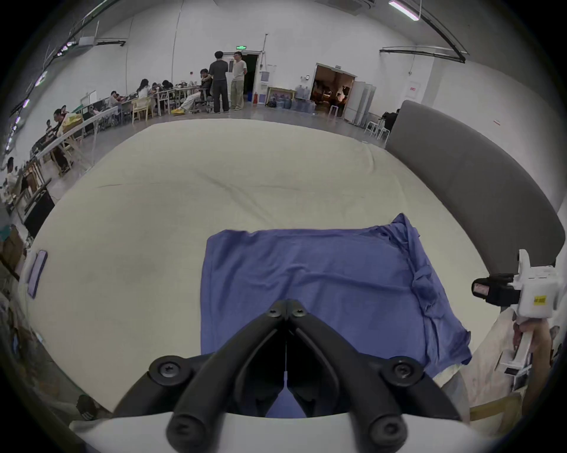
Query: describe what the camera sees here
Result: A black gripper is over a pale table with a blue-purple cloth spread on it, a handheld white device is at the right, and people are standing and sitting at desks in a large white-walled room behind.
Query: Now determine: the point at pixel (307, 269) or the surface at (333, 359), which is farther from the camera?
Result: the point at pixel (307, 269)
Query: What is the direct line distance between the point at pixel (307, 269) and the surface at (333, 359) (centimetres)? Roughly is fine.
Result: 22 cm
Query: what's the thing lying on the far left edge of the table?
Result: It looks like a phone.
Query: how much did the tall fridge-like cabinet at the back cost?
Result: I can't tell its price from a photo.
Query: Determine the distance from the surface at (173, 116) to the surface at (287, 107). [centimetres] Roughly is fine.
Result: 378 cm
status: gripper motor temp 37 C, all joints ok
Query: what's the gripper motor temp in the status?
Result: 37 C
